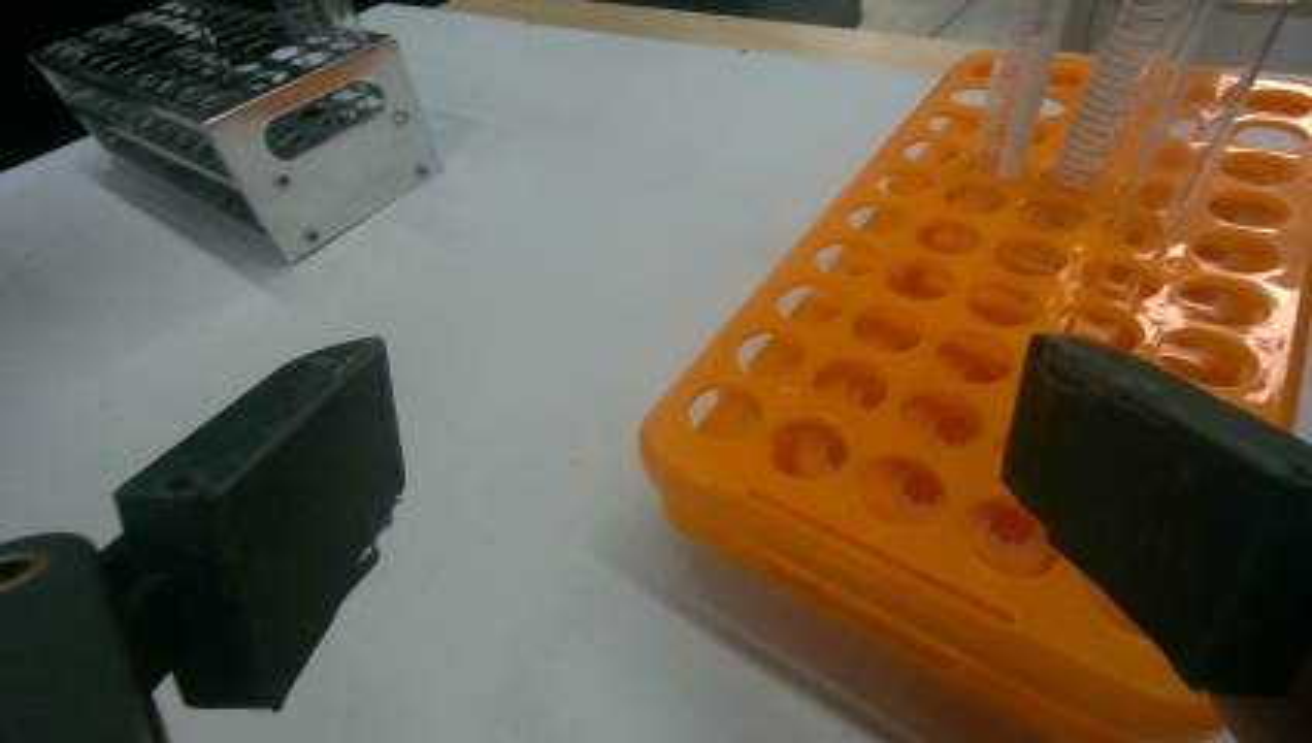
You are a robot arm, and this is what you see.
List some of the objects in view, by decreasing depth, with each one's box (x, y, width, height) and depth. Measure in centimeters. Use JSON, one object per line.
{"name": "metal test tube rack", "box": [31, 0, 411, 263], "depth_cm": 31.2}
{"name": "clear test tube", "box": [975, 0, 96, 176], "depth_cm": 19.1}
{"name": "clear test tube", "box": [1049, 0, 167, 192], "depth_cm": 17.3}
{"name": "orange test tube rack", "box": [641, 53, 671, 687], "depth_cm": 15.6}

